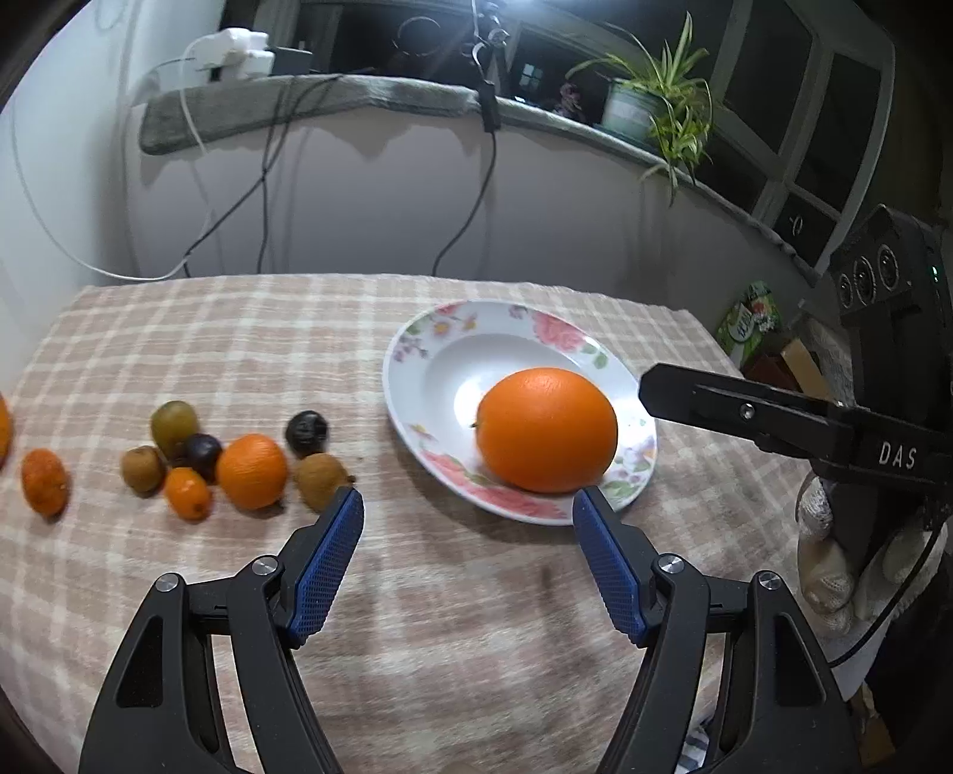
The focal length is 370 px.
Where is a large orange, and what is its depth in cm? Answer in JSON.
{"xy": [547, 429], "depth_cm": 16.4}
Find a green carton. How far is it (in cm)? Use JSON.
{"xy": [751, 316], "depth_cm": 65.1}
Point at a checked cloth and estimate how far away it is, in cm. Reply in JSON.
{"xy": [239, 334], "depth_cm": 23.4}
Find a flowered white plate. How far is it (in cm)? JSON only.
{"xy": [417, 340], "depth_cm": 23.3}
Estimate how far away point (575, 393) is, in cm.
17.4
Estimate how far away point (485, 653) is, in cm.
13.5
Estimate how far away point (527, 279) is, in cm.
56.0
